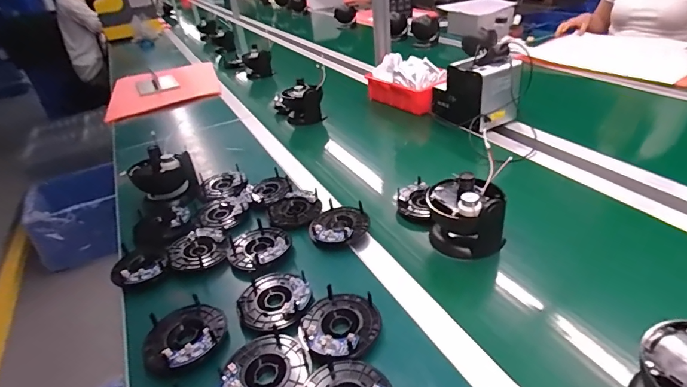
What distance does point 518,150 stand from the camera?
102.5cm

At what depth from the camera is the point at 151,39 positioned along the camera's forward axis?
224.0 centimetres

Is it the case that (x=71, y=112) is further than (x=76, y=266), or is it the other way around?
(x=71, y=112)

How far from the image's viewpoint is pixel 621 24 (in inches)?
62.63

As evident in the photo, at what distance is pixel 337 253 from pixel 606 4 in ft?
5.363

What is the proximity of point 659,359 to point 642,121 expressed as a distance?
161.1 cm

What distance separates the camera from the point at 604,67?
4.630 ft

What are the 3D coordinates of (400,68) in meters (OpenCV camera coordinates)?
(0.165, -0.357, 1.167)

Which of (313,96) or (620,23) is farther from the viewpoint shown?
(620,23)

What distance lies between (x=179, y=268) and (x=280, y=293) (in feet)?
0.584

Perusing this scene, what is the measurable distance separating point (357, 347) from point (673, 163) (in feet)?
7.277

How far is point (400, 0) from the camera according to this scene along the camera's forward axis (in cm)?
209.1

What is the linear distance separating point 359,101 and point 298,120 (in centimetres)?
19.1

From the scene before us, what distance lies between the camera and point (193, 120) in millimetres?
1412

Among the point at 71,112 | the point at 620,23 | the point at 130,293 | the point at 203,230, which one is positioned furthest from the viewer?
the point at 71,112

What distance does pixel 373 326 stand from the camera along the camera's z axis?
51.4 cm

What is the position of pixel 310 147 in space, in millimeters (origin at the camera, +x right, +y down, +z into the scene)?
(-97, -136, 1205)

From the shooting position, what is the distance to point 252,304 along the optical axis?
573 millimetres

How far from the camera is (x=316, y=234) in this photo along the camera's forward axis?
676mm

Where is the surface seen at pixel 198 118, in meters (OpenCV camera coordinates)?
(-0.489, -0.253, 1.390)

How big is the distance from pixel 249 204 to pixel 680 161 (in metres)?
2.161

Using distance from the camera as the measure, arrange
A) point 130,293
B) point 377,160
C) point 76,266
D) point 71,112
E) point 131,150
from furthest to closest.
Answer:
point 71,112, point 76,266, point 377,160, point 131,150, point 130,293

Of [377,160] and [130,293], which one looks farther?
[377,160]
